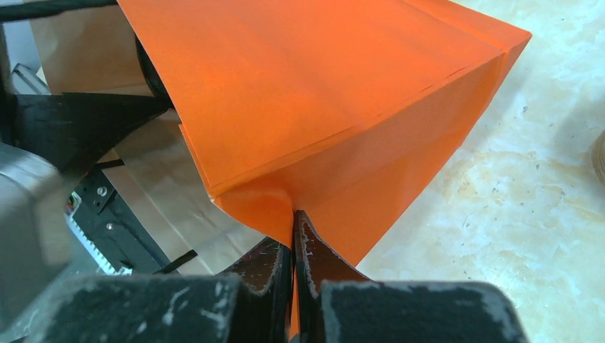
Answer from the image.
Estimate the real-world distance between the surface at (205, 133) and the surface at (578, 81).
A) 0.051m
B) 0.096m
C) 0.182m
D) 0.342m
D
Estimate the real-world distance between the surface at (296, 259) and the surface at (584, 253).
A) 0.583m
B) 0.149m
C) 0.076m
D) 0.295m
D
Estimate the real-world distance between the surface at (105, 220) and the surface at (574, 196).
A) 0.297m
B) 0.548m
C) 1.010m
B
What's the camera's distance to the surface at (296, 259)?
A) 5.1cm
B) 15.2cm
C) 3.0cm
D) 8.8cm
D
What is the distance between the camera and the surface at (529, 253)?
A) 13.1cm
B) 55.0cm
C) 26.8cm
C
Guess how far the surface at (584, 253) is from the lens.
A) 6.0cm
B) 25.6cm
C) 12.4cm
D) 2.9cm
B
